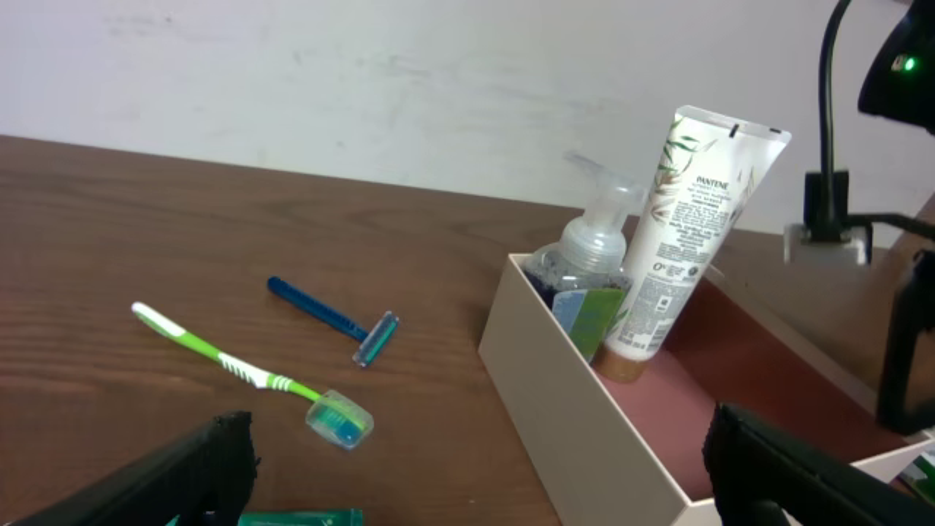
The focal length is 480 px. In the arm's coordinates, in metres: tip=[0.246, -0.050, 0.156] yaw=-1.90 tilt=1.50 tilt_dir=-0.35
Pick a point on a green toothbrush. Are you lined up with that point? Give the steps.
Green toothbrush: at (339, 418)
Going straight down, the gripper lands: below the picture
Error right in the picture ≈ -0.039 m
Error up in the picture ≈ 0.136 m
Picture right, in the arm's axes = (cos(yaw), sin(yaw)) = (cos(-1.90), sin(-1.90)) = (-0.323, -0.946)
Picture up, in the arm's axes = (-sin(yaw), cos(yaw)) = (0.946, -0.323)
Move = error right × picture right + error up × picture up = -0.039 × (-0.323, -0.946) + 0.136 × (0.946, -0.323) = (0.141, -0.007) m
Goal = tip + move = (0.246, -0.050) + (0.141, -0.007) = (0.387, -0.057) m
Distance to move = √(0.141² + (-0.007)²) = 0.141 m
Lined up (within 0.02 m)? 0.141 ≥ 0.02, so no
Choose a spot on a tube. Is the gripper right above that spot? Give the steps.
Tube: at (722, 151)
Going straight down, the gripper lands: below the picture
Error right in the picture ≈ 0.157 m
Error up in the picture ≈ 0.228 m
Picture right, in the arm's axes = (cos(yaw), sin(yaw)) = (cos(-1.90), sin(-1.90)) = (-0.323, -0.946)
Picture up, in the arm's axes = (-sin(yaw), cos(yaw)) = (0.946, -0.323)
Move = error right × picture right + error up × picture up = 0.157 × (-0.323, -0.946) + 0.228 × (0.946, -0.323) = (0.165, -0.222) m
Goal = tip + move = (0.246, -0.050) + (0.165, -0.222) = (0.411, -0.272) m
Distance to move = √(0.165² + (-0.222)²) = 0.277 m
Lined up (within 0.02 m)? 0.277 ≥ 0.02, so no
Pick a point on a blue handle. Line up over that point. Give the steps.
Blue handle: at (281, 287)
Going straight down, the gripper lands: below the picture
Error right in the picture ≈ -0.114 m
Error up in the picture ≈ 0.255 m
Picture right, in the arm's axes = (cos(yaw), sin(yaw)) = (cos(-1.90), sin(-1.90)) = (-0.323, -0.946)
Picture up, in the arm's axes = (-sin(yaw), cos(yaw)) = (0.946, -0.323)
Move = error right × picture right + error up × picture up = -0.114 × (-0.323, -0.946) + 0.255 × (0.946, -0.323) = (0.278, 0.025) m
Goal = tip + move = (0.246, -0.050) + (0.278, 0.025) = (0.524, -0.025) m
Distance to move = √(0.278² + 0.025²) = 0.279 m
Lined up already (within 0.02 m)? 0.279 ≥ 0.02, so no
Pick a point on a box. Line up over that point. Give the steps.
Box: at (611, 436)
Going straight down, the gripper lands: below the picture
Error right in the picture ≈ 0.095 m
Error up in the picture ≈ 0.092 m
Picture right, in the arm's axes = (cos(yaw), sin(yaw)) = (cos(-1.90), sin(-1.90)) = (-0.323, -0.946)
Picture up, in the arm's axes = (-sin(yaw), cos(yaw)) = (0.946, -0.323)
Move = error right × picture right + error up × picture up = 0.095 × (-0.323, -0.946) + 0.092 × (0.946, -0.323) = (0.056, -0.120) m
Goal = tip + move = (0.246, -0.050) + (0.056, -0.120) = (0.302, -0.170) m
Distance to move = √(0.056² + (-0.120)²) = 0.132 m
Lined up already (within 0.02 m)? 0.132 ≥ 0.02, so no
